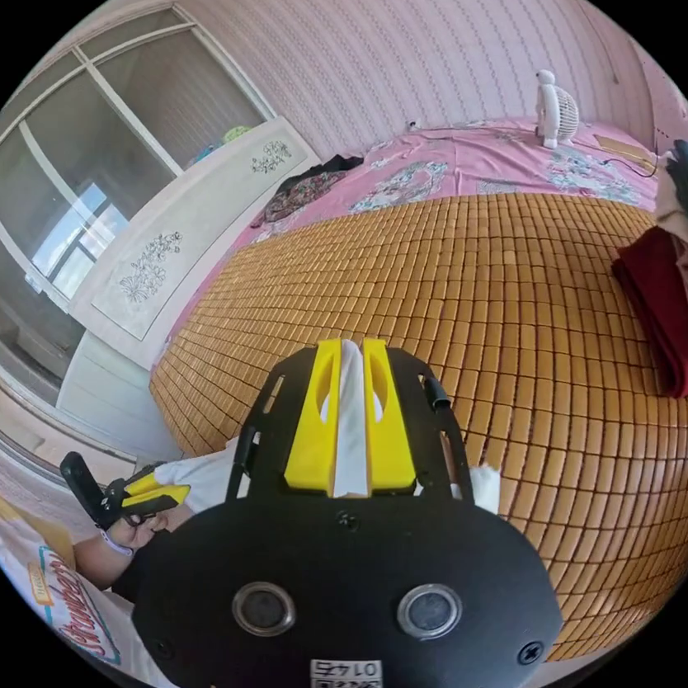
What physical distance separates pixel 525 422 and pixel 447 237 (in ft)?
1.405

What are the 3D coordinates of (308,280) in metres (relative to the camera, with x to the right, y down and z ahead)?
(-0.106, -0.186, 0.656)

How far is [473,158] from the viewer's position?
641 mm

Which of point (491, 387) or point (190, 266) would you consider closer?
point (491, 387)

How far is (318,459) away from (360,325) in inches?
16.20

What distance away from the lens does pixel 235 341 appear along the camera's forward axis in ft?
2.198

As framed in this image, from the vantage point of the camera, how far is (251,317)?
0.704 m

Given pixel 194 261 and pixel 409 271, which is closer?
pixel 409 271

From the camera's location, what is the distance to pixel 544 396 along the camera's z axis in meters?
0.233

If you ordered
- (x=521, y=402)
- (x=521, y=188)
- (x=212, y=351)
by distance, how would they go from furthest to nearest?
(x=212, y=351)
(x=521, y=188)
(x=521, y=402)

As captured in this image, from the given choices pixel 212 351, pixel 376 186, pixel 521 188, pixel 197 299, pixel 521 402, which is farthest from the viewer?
pixel 197 299

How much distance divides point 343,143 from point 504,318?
205.0 cm

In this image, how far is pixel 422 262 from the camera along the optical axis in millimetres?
475

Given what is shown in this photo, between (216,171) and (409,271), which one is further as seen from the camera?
(216,171)

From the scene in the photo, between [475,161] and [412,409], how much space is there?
102.0cm

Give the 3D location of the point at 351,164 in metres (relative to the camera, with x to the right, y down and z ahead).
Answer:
(0.043, -1.133, 1.206)

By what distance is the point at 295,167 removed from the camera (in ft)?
5.142

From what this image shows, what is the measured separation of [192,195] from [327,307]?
135.2 centimetres

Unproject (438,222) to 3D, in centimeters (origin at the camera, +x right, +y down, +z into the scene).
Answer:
(24.5, -31.6, 52.3)

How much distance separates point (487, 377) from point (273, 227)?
1.263m

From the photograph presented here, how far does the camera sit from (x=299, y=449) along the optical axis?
0.067m

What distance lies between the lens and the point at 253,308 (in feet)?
2.387

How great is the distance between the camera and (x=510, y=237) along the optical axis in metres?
0.390
